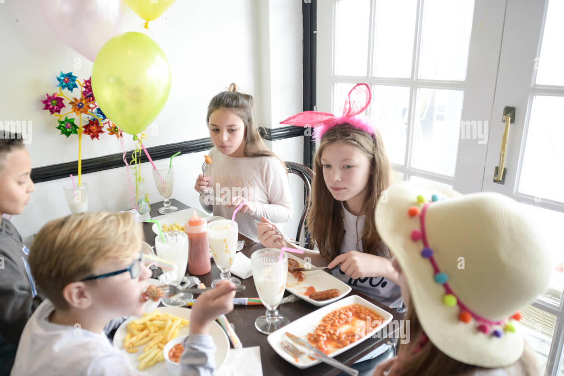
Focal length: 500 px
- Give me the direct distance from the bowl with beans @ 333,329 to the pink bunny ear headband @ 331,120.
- 0.66 m
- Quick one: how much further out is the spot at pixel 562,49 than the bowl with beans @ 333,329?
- 0.33 m
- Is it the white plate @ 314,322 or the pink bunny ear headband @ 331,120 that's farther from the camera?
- the pink bunny ear headband
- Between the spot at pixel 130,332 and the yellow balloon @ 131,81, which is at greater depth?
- the yellow balloon @ 131,81
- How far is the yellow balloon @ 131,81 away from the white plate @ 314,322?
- 1.01 m
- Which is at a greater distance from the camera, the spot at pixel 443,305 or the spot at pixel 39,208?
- the spot at pixel 39,208
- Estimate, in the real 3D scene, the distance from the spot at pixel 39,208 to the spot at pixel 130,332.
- 1.13 m
